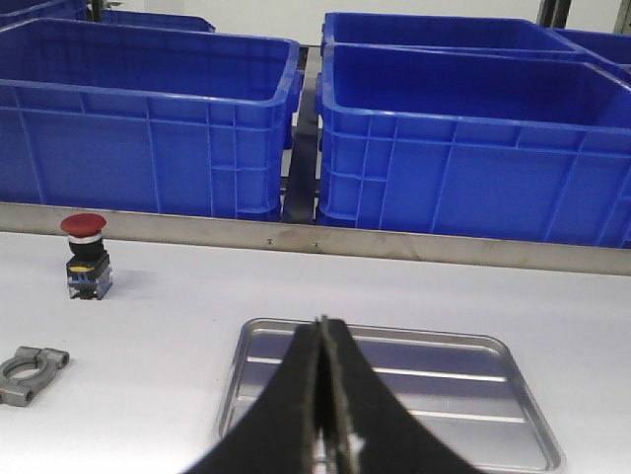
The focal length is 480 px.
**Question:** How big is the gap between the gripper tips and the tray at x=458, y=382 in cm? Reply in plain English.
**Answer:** Distance from the fingertips to the tray at x=458, y=382: 31.8 cm.

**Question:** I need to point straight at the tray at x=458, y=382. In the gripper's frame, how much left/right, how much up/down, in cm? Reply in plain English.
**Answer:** Shift 11.4 cm to the right and 18.8 cm down.

